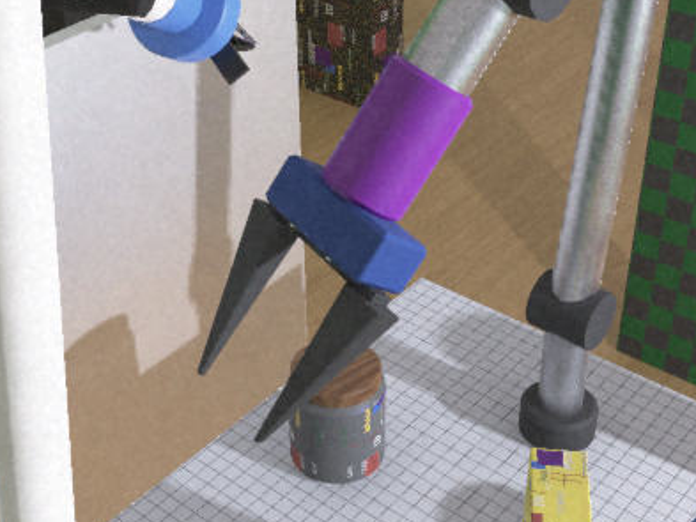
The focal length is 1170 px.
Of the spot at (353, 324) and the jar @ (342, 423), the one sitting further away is the jar @ (342, 423).
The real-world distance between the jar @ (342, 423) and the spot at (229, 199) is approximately 36.1 cm.
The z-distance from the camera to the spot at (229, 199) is 125.3 cm.
